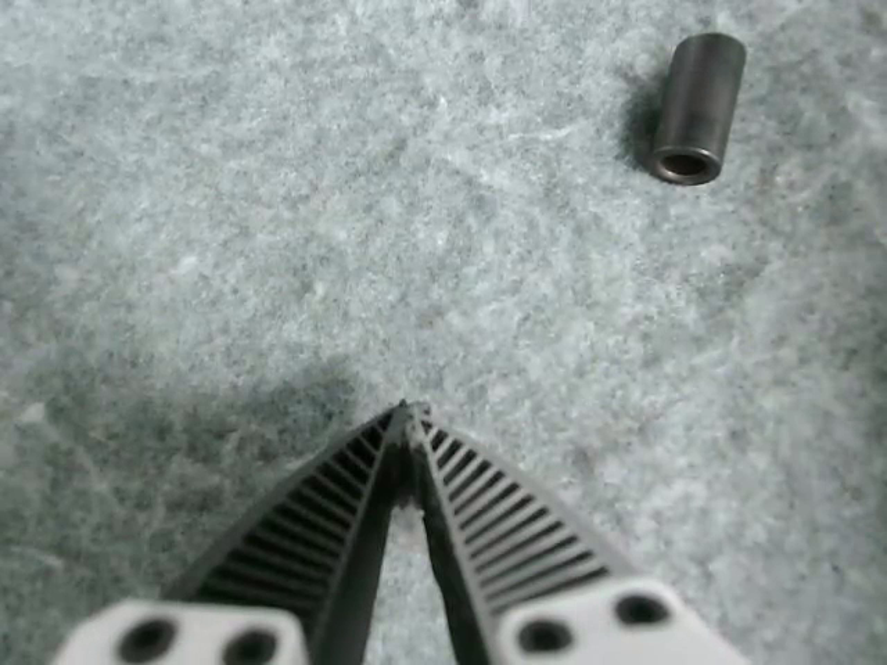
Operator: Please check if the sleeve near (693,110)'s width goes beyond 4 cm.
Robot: No
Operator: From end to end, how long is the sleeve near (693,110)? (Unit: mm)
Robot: Approximately 38 mm.
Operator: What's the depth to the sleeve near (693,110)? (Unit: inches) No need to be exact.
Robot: I'd estimate 6 in.
